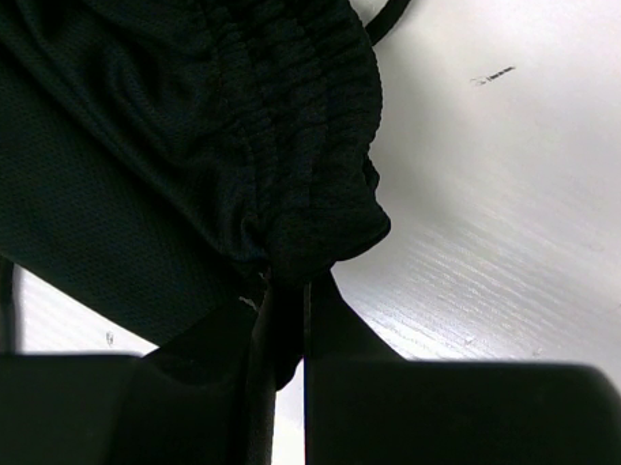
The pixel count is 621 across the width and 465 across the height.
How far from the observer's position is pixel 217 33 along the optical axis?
0.147 metres

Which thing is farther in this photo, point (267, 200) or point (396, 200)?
point (396, 200)

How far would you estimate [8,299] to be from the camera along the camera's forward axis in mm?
195

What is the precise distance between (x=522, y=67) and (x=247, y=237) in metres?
0.093

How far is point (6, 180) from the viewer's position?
163mm

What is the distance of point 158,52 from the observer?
15.3cm

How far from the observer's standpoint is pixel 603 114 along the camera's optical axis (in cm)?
15.3

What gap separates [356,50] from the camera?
0.472 ft

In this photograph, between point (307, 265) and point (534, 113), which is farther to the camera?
point (534, 113)

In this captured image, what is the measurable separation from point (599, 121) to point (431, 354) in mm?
91

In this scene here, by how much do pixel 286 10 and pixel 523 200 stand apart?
0.299 ft

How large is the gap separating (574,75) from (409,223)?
0.213 ft

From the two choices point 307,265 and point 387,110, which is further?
point 387,110

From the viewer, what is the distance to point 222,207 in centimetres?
15.3

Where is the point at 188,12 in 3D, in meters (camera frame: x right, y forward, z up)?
(-0.035, 0.148, 0.063)

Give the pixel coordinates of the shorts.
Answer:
(113, 75)

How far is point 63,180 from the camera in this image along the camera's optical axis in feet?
0.521

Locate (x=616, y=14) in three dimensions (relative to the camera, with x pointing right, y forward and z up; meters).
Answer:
(0.086, 0.144, 0.062)
